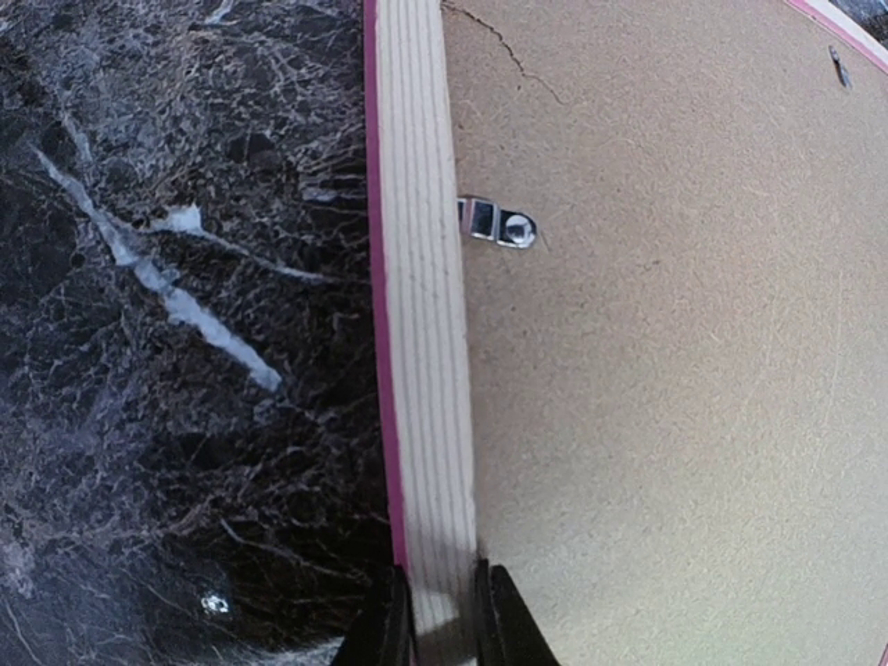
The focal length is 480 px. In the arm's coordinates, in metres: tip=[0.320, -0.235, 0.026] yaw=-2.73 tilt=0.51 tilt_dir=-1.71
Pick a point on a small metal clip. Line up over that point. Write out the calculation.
Small metal clip: at (486, 221)
Where the gripper would land: (432, 570)
Gap right in the image ≈ 0.012 m
Gap up in the image ≈ 0.079 m
Image right, in the arm's axes = (cos(yaw), sin(yaw)) = (cos(-2.73), sin(-2.73)) = (-0.916, -0.400)
Image up, in the arm's axes = (-sin(yaw), cos(yaw)) = (0.400, -0.916)
Move = gap right × image right + gap up × image up = 0.012 × (-0.916, -0.400) + 0.079 × (0.400, -0.916) = (0.021, -0.077) m
Target = tip + move = (0.320, -0.235) + (0.021, -0.077) = (0.341, -0.312) m
Length of the move = √(0.021² + (-0.077)²) = 0.080 m
Lined up to begin with (within 0.02 m)? 0.080 ≥ 0.02, so no
